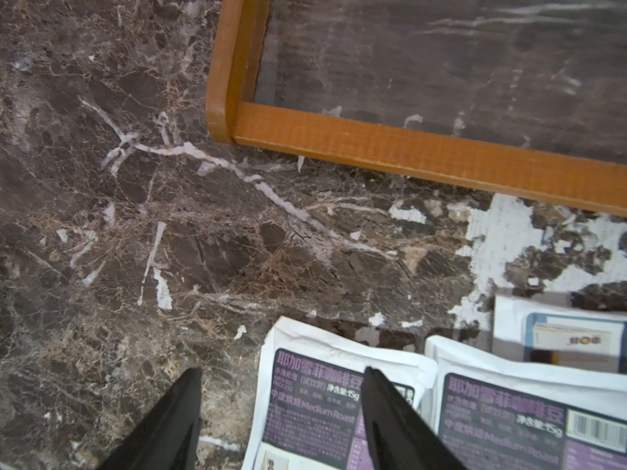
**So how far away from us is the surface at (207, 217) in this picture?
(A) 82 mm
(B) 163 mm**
B

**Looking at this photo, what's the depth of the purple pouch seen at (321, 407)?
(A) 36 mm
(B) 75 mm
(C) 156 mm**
C

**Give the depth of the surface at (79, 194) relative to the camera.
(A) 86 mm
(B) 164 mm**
B

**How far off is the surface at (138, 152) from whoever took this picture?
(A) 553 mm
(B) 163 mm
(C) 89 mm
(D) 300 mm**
B

